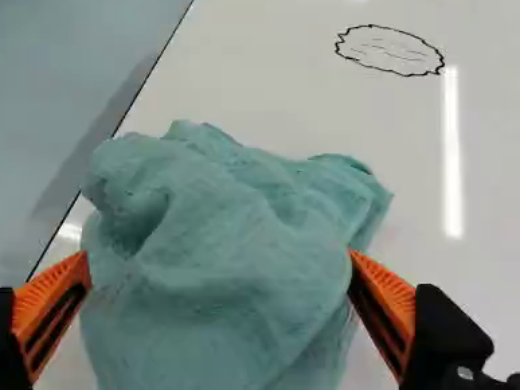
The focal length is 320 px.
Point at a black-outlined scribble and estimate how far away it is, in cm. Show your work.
Position in the image: (390, 51)
Endpoints: (337, 38), (443, 63)
Size in the image = sqrt((443 - 337)^2 + (63 - 38)^2) = 109 px
Actual size ≈ 10.5 cm
Distance from the camera = focal length * actual size / size in the image = 320 * 10.5 / 109 = 30.8 cm
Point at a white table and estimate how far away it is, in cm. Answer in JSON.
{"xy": [239, 55], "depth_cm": 31.5}
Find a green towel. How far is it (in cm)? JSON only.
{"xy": [229, 303], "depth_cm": 13.4}
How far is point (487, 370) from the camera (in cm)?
17.4
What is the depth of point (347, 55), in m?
0.316
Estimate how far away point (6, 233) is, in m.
1.051
